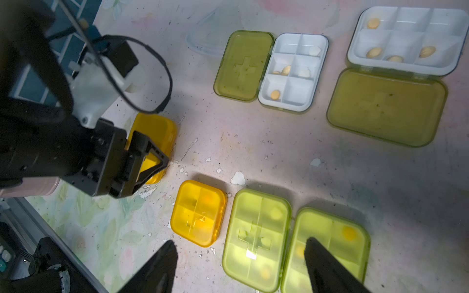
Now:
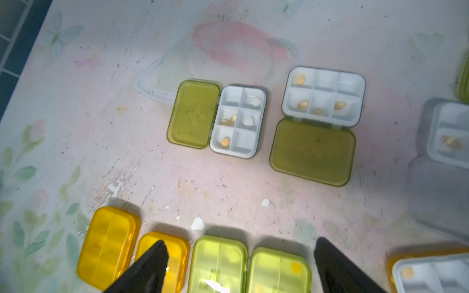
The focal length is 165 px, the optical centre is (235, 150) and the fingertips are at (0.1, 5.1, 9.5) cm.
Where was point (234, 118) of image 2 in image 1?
[288, 70]
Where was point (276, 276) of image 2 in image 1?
[325, 238]
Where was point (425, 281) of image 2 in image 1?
out of view
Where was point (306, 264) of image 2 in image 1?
[364, 230]
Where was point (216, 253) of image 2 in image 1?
[258, 207]
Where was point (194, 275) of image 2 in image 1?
[232, 226]
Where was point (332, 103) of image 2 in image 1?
[416, 49]
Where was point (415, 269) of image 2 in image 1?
out of view
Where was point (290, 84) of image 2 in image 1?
[361, 28]
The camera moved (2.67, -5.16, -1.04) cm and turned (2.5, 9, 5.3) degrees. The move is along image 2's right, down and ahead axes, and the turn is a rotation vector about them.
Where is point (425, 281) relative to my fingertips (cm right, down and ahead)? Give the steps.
Same point in image 1: out of view, so can't triangulate
Depth by eye: about 16.9 cm
Right of the camera: about 19.6 cm
Down from the camera: about 12.6 cm
Offset = (right, down, depth) - fingertips = (19.6, 12.6, 16.9) - (0.1, 5.1, 9.5) = (19.5, 7.5, 7.4) cm
If I closed now, would that point be between the fingertips? no
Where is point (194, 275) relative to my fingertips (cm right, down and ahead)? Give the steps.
Same point in image 1: (232, 226)
Lens distortion: small
Corrected for the turn = (232, 226) rotated by (-2.5, -9, -5.3) degrees = (213, 237)
Disparity in y = 237 - 275 = -38 px
Pixels from centre = 237 - 150 = 87 px
Depth = (focal length * move down - pixels from centre * move ahead) / disparity = (165 * (-5.16) - 87 * (-1.04)) / (-38) = (-851.4 - (-90.48)) / (-38) = -760.92 / (-38) = 20.0 cm
Right of the camera: about -5.1 cm
Down from the camera: about 14.2 cm
Offset = (right, down, depth) - fingertips = (-5.1, 14.2, 20.0) - (0.1, 5.1, 9.5) = (-5.2, 9.1, 10.5) cm
If I closed now, would that point be between the fingertips? no
